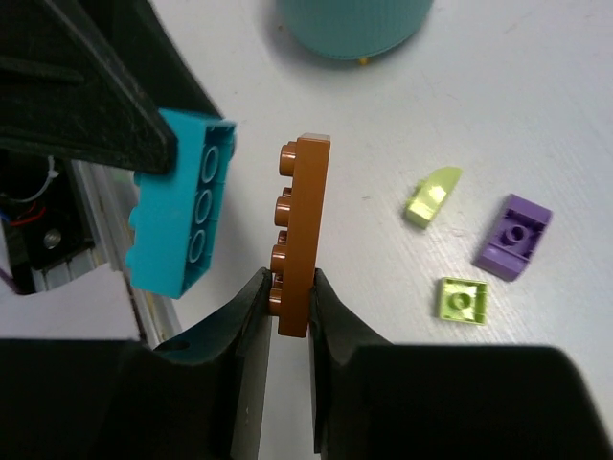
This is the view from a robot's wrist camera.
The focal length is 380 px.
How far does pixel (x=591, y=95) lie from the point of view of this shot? It's about 300 mm away.
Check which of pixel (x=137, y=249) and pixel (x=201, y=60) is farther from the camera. My answer is pixel (x=201, y=60).
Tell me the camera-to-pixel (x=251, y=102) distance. Roughly 368 mm from the viewpoint.
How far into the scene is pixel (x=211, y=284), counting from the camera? Maybe 344 mm.
